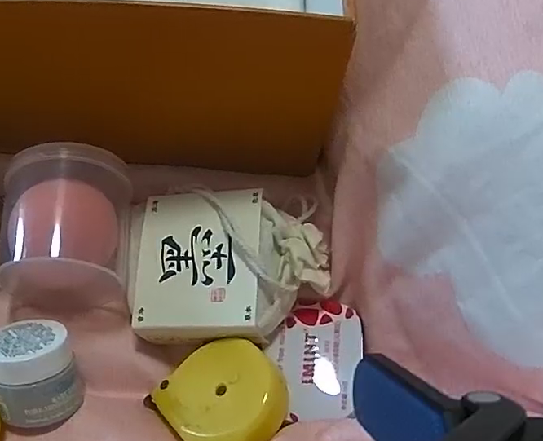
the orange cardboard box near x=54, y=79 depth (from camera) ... 25 centimetres
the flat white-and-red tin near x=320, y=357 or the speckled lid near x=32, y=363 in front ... the speckled lid
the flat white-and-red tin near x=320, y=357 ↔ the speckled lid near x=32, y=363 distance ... 12 centimetres
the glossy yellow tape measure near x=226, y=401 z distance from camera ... 24 centimetres
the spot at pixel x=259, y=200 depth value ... 28 centimetres
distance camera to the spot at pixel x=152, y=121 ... 28 centimetres
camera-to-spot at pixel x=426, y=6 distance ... 26 centimetres
